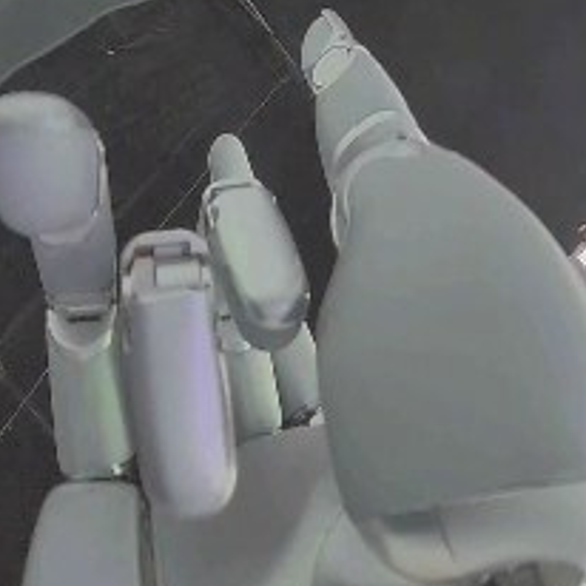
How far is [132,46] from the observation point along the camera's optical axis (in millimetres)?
696

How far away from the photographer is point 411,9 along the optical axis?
80.9 cm

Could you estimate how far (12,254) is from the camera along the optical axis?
62.5 cm

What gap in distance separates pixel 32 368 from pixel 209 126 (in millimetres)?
539

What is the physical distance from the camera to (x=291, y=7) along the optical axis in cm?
86.0

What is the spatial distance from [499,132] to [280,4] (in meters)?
0.643

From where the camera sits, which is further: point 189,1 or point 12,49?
point 189,1

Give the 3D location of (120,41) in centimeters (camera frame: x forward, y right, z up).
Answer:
(67.9, -36.5, 39.0)

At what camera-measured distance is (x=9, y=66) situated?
20.1cm

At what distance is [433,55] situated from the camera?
0.843 metres

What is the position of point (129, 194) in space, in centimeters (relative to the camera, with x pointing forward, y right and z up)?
(73.2, -33.0, 14.5)

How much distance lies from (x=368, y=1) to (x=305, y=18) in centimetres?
16.3

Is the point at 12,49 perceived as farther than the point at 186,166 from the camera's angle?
No

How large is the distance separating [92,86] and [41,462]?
1.937ft

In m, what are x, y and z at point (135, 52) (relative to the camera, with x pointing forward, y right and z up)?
(0.702, -0.339, 0.379)

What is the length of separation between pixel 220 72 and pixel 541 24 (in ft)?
2.723

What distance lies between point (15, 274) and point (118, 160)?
0.264 meters

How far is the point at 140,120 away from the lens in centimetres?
73.0

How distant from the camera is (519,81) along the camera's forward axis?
826 mm

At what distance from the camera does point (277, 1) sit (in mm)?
855
